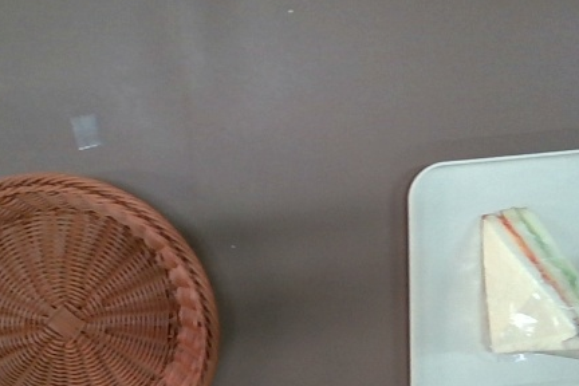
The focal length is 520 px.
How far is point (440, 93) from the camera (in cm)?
48.8
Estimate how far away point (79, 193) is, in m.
0.45
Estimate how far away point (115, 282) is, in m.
0.51
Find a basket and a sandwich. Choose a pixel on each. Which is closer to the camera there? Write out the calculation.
Basket: at (55, 318), depth ≈ 51.6 cm
Sandwich: at (544, 310), depth ≈ 45.4 cm
Comparison: 45.4 < 51.6
Answer: sandwich
